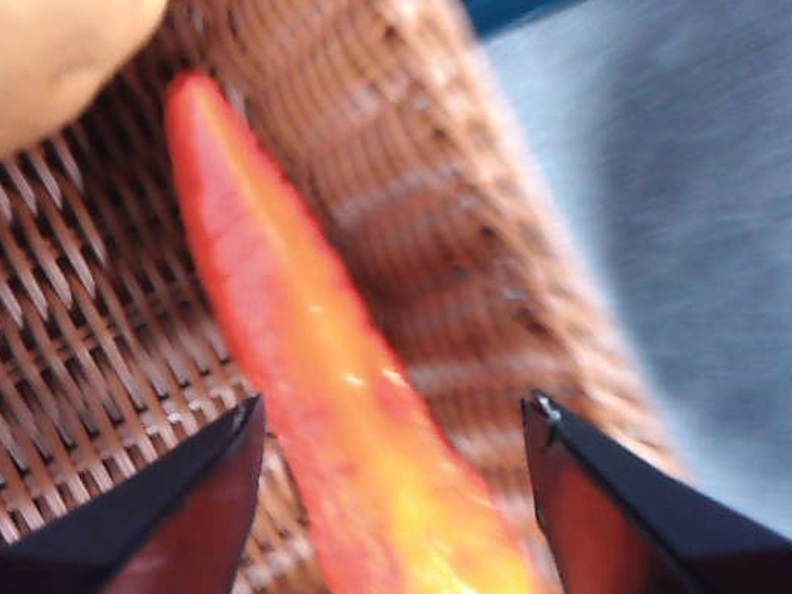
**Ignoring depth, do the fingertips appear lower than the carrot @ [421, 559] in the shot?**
No.

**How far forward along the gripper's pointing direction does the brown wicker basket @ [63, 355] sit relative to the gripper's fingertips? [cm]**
About 3.2cm along the axis.

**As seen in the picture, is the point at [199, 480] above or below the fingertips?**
The point at [199, 480] appears below the fingertips in the picture.

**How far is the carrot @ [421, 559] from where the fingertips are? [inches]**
The gap is 1.3in.

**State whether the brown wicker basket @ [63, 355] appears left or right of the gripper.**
The brown wicker basket @ [63, 355]? left.

